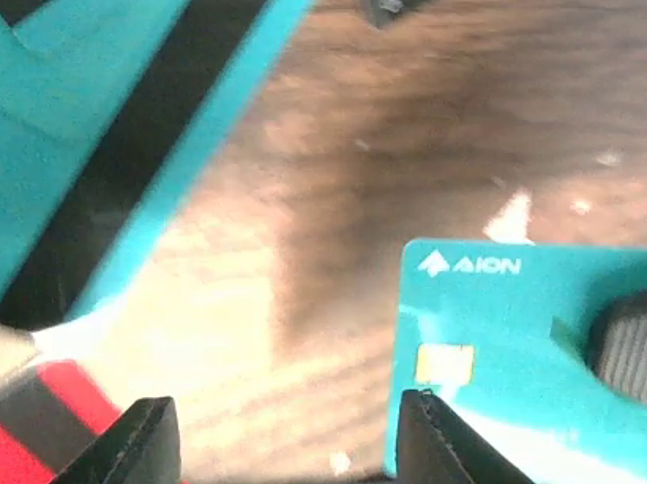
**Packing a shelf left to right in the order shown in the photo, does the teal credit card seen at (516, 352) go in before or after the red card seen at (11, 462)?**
after

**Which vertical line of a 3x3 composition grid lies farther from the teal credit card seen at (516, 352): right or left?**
left

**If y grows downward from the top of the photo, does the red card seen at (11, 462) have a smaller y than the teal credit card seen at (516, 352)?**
no

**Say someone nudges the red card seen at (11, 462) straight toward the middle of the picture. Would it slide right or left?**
right

